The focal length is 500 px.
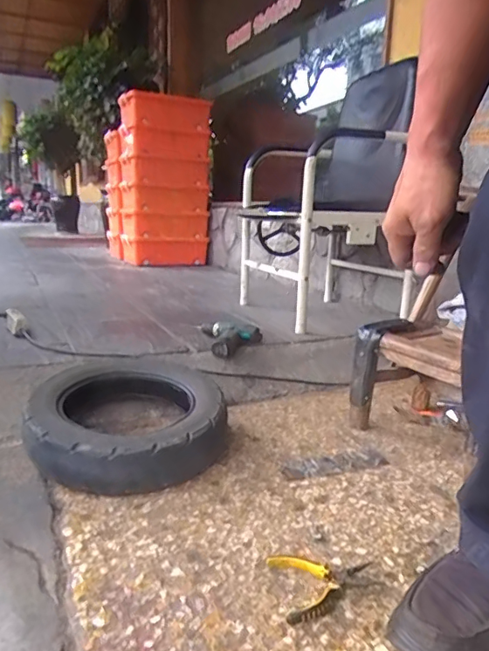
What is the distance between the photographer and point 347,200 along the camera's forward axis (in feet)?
5.74

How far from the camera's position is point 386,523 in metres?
0.80

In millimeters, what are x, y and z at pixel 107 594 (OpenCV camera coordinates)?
(-177, 348, 644)

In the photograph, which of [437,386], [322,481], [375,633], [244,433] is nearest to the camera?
[375,633]

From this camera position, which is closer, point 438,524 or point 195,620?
point 195,620

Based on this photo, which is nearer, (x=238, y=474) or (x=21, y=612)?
(x=21, y=612)

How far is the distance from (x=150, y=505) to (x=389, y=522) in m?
0.39

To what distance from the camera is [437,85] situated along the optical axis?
1.401ft

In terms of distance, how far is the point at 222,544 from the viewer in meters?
0.74

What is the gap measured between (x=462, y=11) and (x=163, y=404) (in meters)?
0.96

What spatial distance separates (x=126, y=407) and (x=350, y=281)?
119.3 centimetres

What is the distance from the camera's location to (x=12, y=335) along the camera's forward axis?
1425 mm

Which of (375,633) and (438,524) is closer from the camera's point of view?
(375,633)

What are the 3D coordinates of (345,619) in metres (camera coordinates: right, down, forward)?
(0.124, 0.362, 0.613)

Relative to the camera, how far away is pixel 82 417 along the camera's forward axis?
1062mm

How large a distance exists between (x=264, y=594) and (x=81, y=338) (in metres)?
0.95

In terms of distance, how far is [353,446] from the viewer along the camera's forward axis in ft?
3.42

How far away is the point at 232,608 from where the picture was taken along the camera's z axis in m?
0.62

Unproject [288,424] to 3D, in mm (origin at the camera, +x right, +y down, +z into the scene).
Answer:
(101, 228, 1145)

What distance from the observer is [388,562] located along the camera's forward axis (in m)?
0.71

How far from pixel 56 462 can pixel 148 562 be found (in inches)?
9.61

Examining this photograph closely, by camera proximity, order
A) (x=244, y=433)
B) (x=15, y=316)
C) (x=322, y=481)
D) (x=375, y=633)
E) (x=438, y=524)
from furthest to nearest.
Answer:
1. (x=15, y=316)
2. (x=244, y=433)
3. (x=322, y=481)
4. (x=438, y=524)
5. (x=375, y=633)

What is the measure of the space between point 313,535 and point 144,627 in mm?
285
